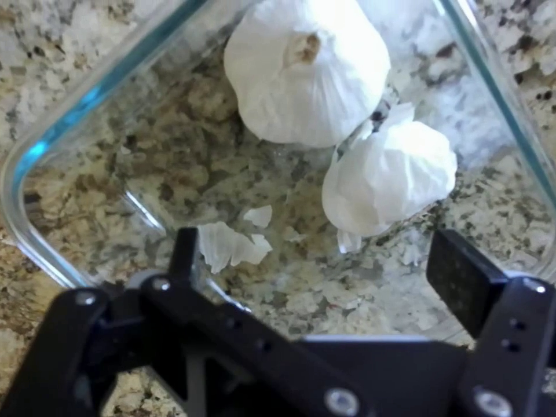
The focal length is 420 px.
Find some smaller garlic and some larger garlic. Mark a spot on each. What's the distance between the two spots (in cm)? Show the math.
Smaller garlic: pixel (387, 176), depth ≈ 16.3 cm
Larger garlic: pixel (306, 76), depth ≈ 14.5 cm
Gap across the image ≈ 4.7 cm
Depth gap = 16.3 − 14.5 = 1.8 cm
Straight-line distance = √(gap across the image² + depth gap²) = √(4.7² + 1.8²) = 5.0 cm
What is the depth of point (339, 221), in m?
0.190
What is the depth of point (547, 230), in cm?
22.3
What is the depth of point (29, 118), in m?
0.197
